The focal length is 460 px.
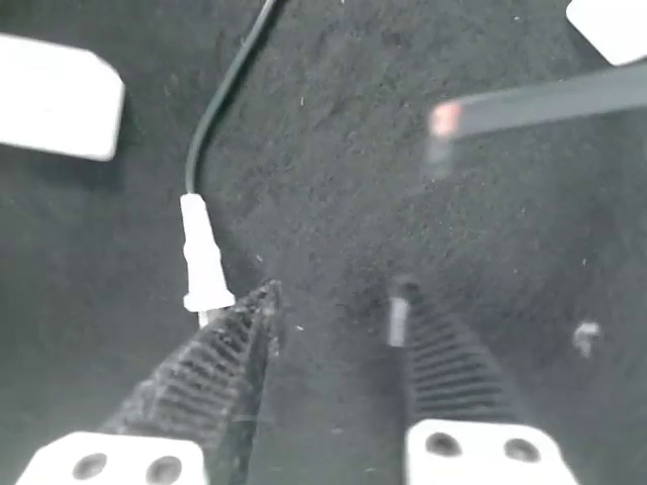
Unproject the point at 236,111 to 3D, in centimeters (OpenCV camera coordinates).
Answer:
(-2.8, -4.3, 15.8)

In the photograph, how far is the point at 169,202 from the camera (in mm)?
159

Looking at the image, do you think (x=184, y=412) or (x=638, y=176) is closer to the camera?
(x=184, y=412)

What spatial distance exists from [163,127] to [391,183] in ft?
0.267

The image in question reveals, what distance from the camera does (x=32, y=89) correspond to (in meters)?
0.138

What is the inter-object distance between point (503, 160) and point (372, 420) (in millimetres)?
108

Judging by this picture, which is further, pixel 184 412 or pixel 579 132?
pixel 579 132

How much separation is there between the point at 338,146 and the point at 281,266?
4.7 cm

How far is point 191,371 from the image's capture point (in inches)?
3.68

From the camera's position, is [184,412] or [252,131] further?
[252,131]

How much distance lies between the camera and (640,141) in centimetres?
16.9

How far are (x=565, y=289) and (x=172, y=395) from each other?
0.148 meters

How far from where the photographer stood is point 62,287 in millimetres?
159

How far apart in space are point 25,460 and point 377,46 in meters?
0.193

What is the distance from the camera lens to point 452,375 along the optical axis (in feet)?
0.308

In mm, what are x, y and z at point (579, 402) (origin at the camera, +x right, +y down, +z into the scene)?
(101, 65, 178)

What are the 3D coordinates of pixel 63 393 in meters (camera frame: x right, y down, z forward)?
(-0.090, 0.056, 0.162)

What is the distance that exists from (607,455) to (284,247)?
153 mm

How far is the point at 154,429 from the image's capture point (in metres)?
0.081

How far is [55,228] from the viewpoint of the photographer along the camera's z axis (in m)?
0.157

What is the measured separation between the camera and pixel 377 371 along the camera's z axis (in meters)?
0.171
